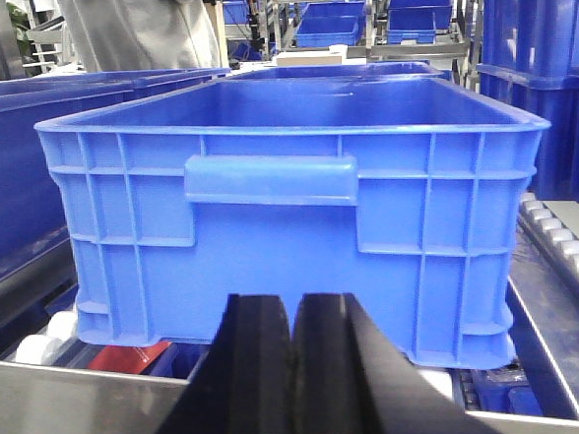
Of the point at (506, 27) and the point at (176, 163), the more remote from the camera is the point at (506, 27).
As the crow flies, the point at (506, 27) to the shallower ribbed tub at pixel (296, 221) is 66.8 cm.
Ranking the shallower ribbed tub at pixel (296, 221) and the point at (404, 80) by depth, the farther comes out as the point at (404, 80).
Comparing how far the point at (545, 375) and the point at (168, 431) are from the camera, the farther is the point at (545, 375).
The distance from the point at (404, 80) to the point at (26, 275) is 51.2 cm.
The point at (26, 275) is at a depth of 45.7 cm.
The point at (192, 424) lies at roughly 7.3 cm from the camera.
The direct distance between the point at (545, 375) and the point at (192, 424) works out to 29.9 cm.
